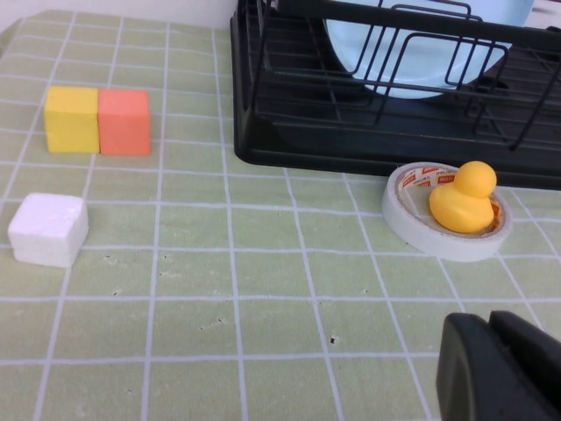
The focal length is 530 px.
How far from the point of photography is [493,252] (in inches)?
15.94

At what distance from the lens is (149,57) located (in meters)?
0.578

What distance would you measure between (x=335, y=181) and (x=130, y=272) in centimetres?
19.6

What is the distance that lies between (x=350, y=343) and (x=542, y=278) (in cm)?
17.4

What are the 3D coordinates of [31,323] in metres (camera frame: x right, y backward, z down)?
(-0.137, -0.298, 0.059)

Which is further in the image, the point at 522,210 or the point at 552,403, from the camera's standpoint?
the point at 522,210

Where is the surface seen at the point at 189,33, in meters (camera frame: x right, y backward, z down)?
(-0.106, -0.643, -0.223)

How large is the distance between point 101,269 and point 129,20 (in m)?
0.415

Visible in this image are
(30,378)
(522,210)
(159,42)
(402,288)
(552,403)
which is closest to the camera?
(552,403)

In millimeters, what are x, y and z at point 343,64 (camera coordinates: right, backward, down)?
(66, -529, -153)

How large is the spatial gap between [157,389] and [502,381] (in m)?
0.230

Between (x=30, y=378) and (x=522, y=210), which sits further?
(x=522, y=210)

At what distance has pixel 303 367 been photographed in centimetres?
30.5

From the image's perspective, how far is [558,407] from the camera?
81 mm

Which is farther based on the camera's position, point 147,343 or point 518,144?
point 518,144

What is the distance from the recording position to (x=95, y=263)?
0.340 m

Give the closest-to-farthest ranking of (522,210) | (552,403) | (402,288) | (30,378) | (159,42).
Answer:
(552,403) < (30,378) < (402,288) < (522,210) < (159,42)

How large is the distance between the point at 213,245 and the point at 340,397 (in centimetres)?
13.6

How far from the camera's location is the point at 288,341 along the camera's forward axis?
0.317 m

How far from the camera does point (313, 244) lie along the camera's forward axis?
387mm

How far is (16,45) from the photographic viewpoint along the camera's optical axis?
549 millimetres

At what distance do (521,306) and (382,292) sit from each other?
0.100 metres

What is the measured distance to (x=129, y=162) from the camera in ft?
1.400
